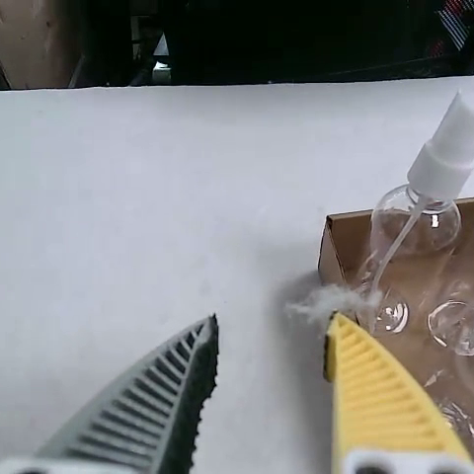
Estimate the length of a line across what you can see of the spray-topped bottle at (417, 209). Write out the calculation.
True size ≈ 3.8 cm
Endpoints: (383, 197), (460, 224)
Size in pixels = sqrt((460 - 383)^2 + (224 - 197)^2) = 82 px
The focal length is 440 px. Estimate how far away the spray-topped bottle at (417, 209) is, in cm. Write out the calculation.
Distance from the camera = focal length * true size / size in pixels = 440 * 3.8 / 82 = 20.4 cm
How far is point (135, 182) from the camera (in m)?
0.357
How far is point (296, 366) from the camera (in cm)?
25.7
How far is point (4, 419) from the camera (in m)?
0.237
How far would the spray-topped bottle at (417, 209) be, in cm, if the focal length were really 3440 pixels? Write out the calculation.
Distance from the camera = focal length * true size / size in pixels = 3440 * 3.8 / 82 = 159.4 cm
